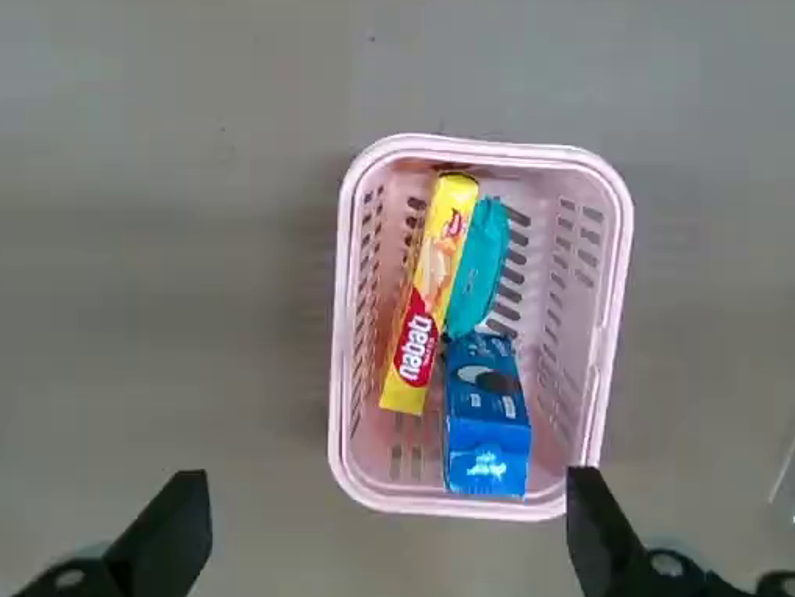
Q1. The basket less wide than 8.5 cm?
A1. No.

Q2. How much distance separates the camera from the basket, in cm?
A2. Looks like 39.8 cm.

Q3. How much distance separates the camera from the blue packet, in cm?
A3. 41.2 cm.

